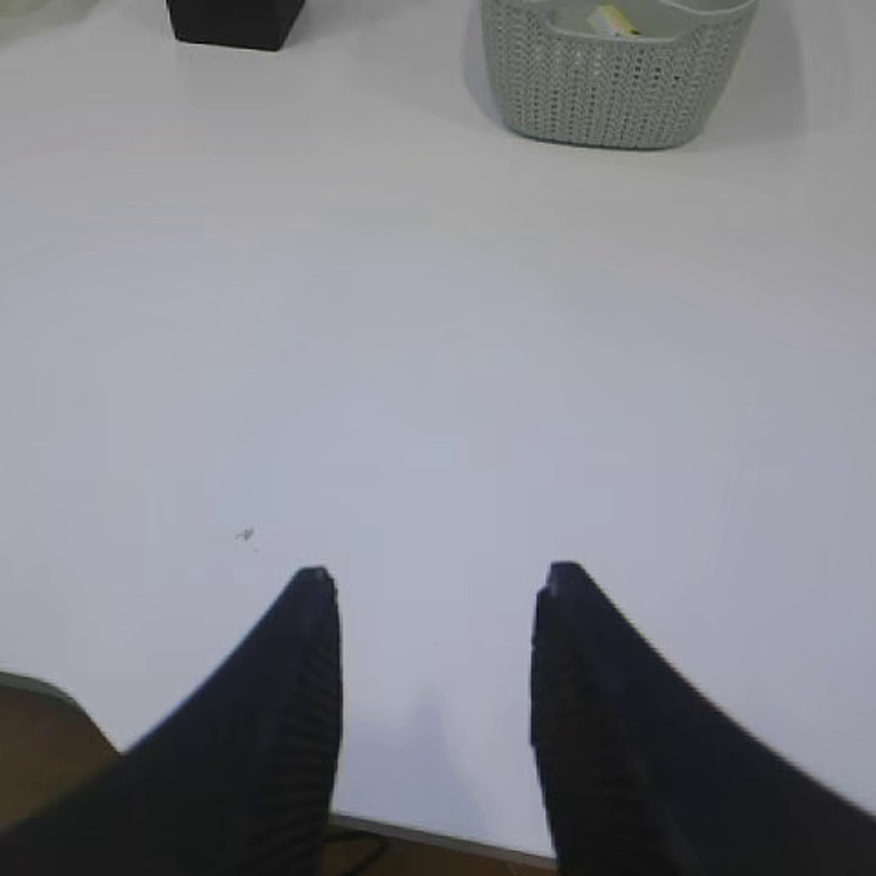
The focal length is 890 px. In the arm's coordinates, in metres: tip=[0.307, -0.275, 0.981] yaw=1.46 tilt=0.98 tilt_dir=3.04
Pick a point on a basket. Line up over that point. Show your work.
Basket: at (619, 84)
Where the gripper would land: (428, 815)
Offset right in the image: about 0.107 m
Offset up in the image: about 0.360 m
Image right, in the arm's axes = (cos(yaw), sin(yaw)) = (cos(1.46), sin(1.46)) = (0.111, 0.994)
Image up, in the arm's axes = (-sin(yaw), cos(yaw)) = (-0.994, 0.111)
Move = offset right * image right + offset up * image up = 0.107 * (0.111, 0.994) + 0.360 * (-0.994, 0.111) = (-0.346, 0.146) m
New position = tip + move = (0.307, -0.275) + (-0.346, 0.146) = (-0.039, -0.129) m
Distance to move = sqrt((-0.346)^2 + 0.146^2) = 0.376 m
Lined up before the move (within 0.02 m)? 0.376 >= 0.02, so no
